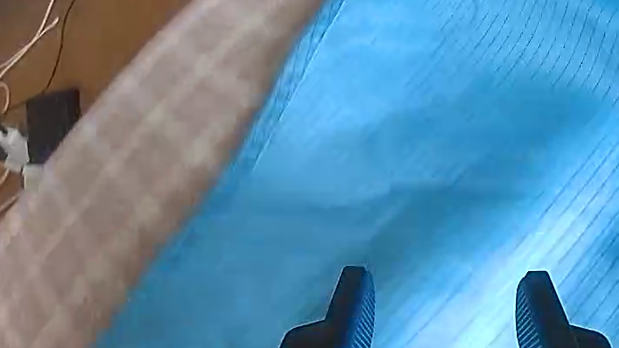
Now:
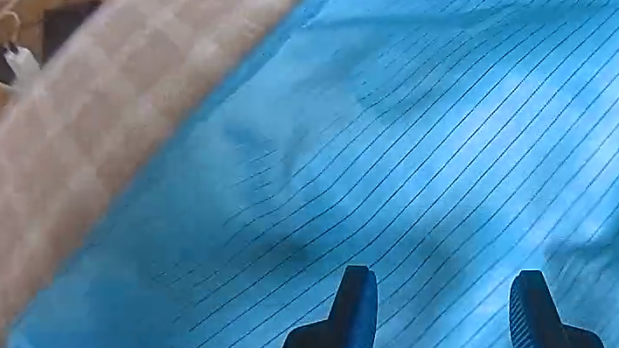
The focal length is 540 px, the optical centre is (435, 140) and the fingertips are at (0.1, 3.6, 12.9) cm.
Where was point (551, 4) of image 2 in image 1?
[444, 185]
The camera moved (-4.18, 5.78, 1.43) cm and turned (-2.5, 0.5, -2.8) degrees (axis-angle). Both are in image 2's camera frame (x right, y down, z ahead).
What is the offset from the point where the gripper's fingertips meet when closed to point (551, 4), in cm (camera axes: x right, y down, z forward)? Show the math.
In image 1: (444, 185)
Lens distortion: small
Without the rotation = (444, 185) rotated by (2.5, -0.5, 2.8) degrees = (438, 162)
Shift in y = 162 - 4 = 158 px
Pixels from centre = 162 - 140 = 22 px
Depth = (focal length * move down - pixels from centre * move ahead) / shift = (540 * 5.78 - 22 * 1.43) / 158 = (3121.2 - 31.46) / 158 = 3089.74 / 158 = 19.6 cm
Right of the camera: about 4.4 cm
Down from the camera: about -5.1 cm
From the fingertips = (right, down, depth) - fingertips = (4.4, -5.1, 19.6) - (0.1, 3.6, 12.9) = (4.3, -8.7, 6.7) cm
Would the fingertips close on that exact spot? no
